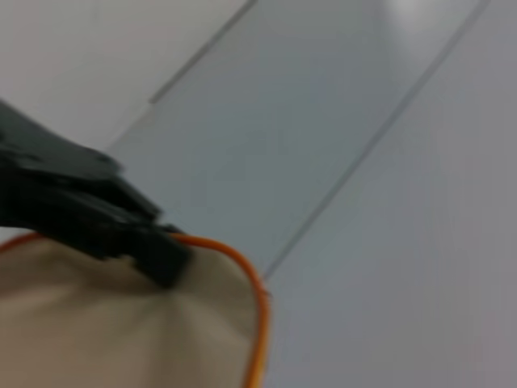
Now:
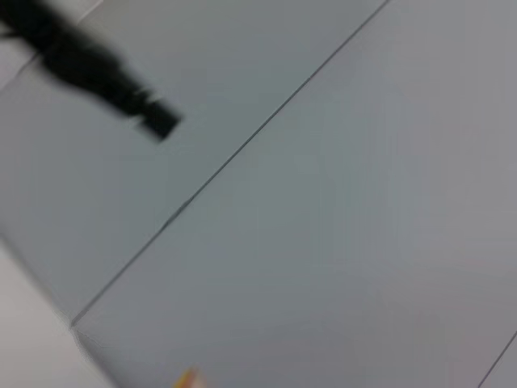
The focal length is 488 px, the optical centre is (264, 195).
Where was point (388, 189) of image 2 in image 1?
[470, 287]
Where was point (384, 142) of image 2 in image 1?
[455, 230]
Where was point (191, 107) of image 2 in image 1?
[229, 211]
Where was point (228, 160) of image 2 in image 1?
[272, 266]
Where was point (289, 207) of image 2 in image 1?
[348, 317]
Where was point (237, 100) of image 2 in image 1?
[279, 199]
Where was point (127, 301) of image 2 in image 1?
out of view
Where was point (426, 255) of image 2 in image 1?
out of view
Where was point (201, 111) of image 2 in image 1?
[240, 214]
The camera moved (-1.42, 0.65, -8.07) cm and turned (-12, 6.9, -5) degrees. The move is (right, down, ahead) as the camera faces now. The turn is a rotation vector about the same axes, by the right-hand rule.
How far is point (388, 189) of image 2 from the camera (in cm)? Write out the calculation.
In image 1: (470, 287)
Lens distortion: small
Without the rotation = (470, 287) rotated by (12, -6.9, 5) degrees = (397, 196)
Shift in x = 397 - 388 = 9 px, too small to triangulate
Estimated depth ≈ 61.1 cm
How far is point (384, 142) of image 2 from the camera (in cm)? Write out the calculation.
In image 1: (455, 230)
Lens distortion: small
Without the rotation = (455, 230) rotated by (12, -6.9, 5) degrees = (391, 141)
Shift in x = 391 - 384 = 7 px, too small to triangulate
Estimated depth ≈ 64.0 cm
